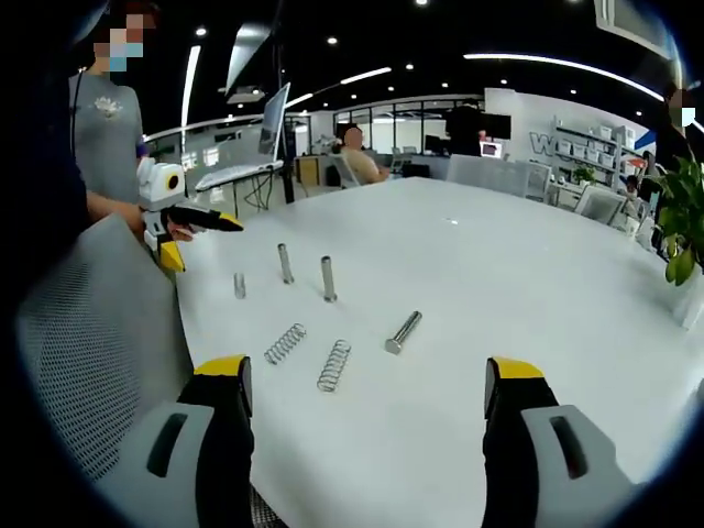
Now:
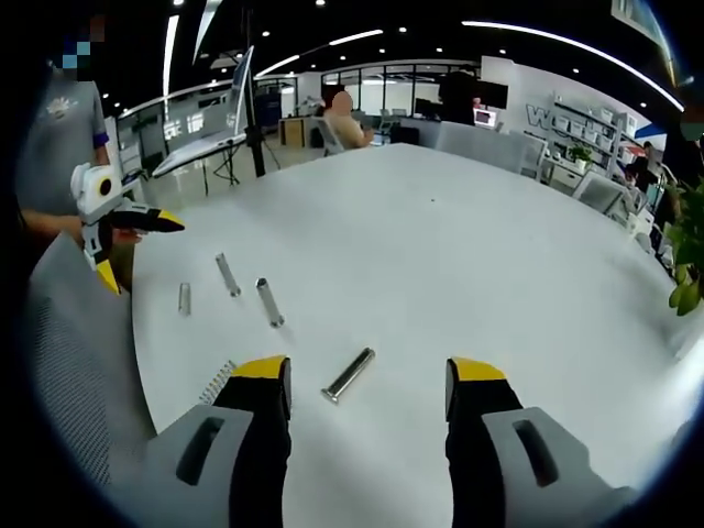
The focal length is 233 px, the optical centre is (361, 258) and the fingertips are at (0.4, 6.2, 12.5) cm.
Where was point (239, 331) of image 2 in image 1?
[296, 305]
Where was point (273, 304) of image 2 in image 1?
[331, 281]
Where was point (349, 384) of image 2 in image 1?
[403, 337]
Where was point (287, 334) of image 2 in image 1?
[341, 307]
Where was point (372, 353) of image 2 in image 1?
[420, 315]
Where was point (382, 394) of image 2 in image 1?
[431, 344]
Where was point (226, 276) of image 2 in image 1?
[283, 264]
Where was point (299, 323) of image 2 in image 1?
[350, 299]
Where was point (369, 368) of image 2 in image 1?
[418, 327]
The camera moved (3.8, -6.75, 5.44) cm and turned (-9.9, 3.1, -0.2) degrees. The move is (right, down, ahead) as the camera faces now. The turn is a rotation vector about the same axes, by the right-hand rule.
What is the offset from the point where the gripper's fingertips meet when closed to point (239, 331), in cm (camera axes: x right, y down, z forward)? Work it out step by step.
Same point in image 1: (296, 305)
Lens distortion: too large to triangulate
Depth by eye ≈ 21.5 cm
Right of the camera ≈ -13.0 cm
Down from the camera ≈ 7.8 cm
Offset = (right, down, depth) − fingertips = (-13.0, 7.8, 21.5) − (0.4, 6.2, 12.5) = (-13.4, 1.6, 9.0) cm
Between the fingers? no
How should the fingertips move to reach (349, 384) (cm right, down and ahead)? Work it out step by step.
Same point in image 1: (403, 337)
Lens distortion: too large to triangulate
Depth by eye ≈ 17.6 cm
Right of the camera ≈ -1.0 cm
Down from the camera ≈ 10.7 cm
Offset = (right, down, depth) − fingertips = (-1.0, 10.7, 17.6) − (0.4, 6.2, 12.5) = (-1.4, 4.5, 5.1) cm
Between the fingers? no
